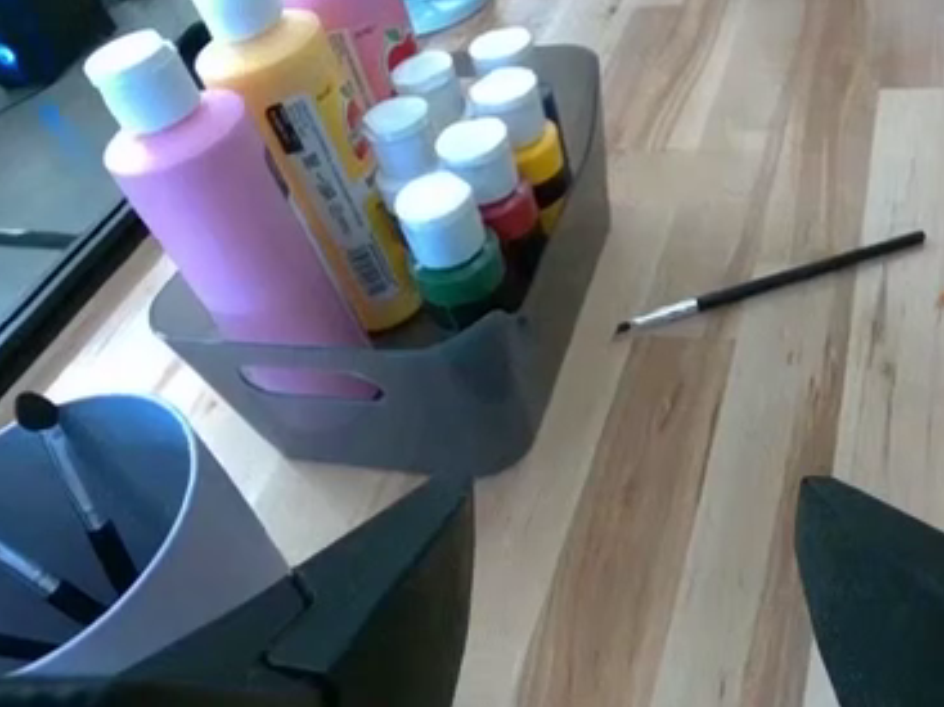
How far would my fingertips travel in a straight line to get to the grey tray at pixel (453, 415)? Measure in centimeters. Round it.
Answer: around 19 cm
Suppose you drive the end effector forward by 9 cm. Would you still come up short of the pink bottle at pixel (189, 168)?
Answer: yes
Vertical offset of the pink bottle at pixel (189, 168) w.r.t. gripper axis, end-effector frame. Measure in centimeters. Round it.
Answer: up: 3 cm
Where's the pink bottle at pixel (189, 168) relative to the claw, left or right?
Answer: left
